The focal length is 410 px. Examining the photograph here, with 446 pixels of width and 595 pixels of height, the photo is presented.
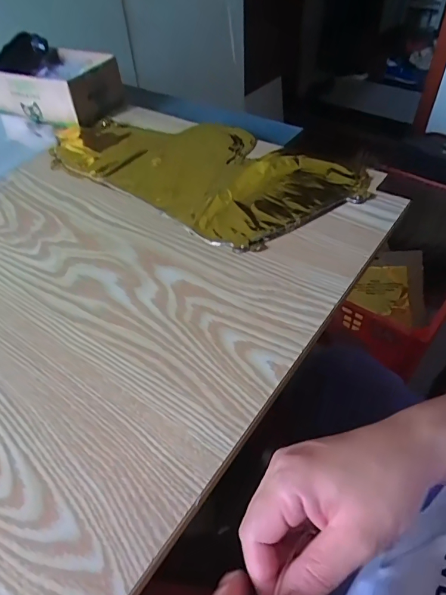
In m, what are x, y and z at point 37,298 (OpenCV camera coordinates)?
(-0.183, 0.001, 0.407)

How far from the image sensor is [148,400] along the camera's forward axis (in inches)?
12.54

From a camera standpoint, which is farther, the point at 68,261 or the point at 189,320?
the point at 68,261

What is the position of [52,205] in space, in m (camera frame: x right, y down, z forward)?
(-0.215, -0.116, 0.521)

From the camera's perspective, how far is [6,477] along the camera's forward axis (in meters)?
0.286

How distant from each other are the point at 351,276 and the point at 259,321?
10.6 cm

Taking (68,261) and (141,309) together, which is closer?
(141,309)

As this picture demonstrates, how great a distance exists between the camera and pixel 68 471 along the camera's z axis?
0.938 feet

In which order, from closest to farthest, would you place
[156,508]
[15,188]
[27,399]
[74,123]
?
[156,508]
[27,399]
[15,188]
[74,123]

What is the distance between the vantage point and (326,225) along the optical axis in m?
0.457

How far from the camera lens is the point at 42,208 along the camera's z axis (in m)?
0.516

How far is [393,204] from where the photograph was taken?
47.4 cm

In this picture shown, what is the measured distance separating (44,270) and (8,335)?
8.7 centimetres

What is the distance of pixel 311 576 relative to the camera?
208 millimetres

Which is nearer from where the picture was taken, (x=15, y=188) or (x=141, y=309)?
(x=141, y=309)

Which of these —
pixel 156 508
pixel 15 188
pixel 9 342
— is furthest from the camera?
pixel 15 188

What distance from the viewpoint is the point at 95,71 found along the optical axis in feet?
2.131

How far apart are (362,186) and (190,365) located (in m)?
0.317

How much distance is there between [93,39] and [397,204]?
3.975 feet

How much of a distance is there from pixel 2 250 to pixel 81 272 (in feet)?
0.362

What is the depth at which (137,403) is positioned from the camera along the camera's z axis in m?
0.318

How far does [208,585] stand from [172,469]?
0.729 metres

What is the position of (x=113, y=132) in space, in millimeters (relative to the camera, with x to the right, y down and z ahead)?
(-172, -260, 647)
